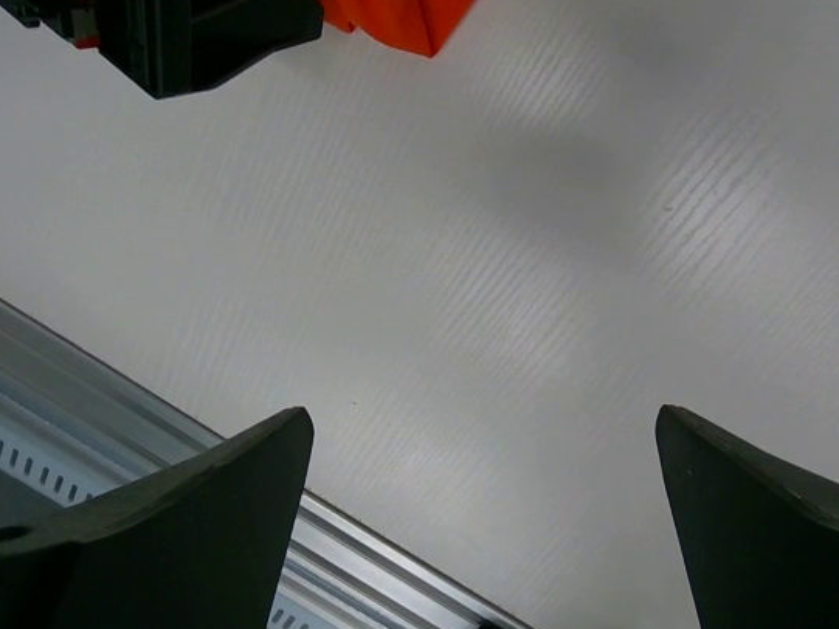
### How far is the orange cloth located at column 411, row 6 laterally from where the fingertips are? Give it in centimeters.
Laterally, the orange cloth located at column 411, row 6 lies away from the gripper tips by 2.9 centimeters to the left.

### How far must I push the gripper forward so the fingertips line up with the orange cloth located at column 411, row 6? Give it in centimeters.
The approach-axis offset between the TCP and the orange cloth located at column 411, row 6 is 17.5 centimeters.

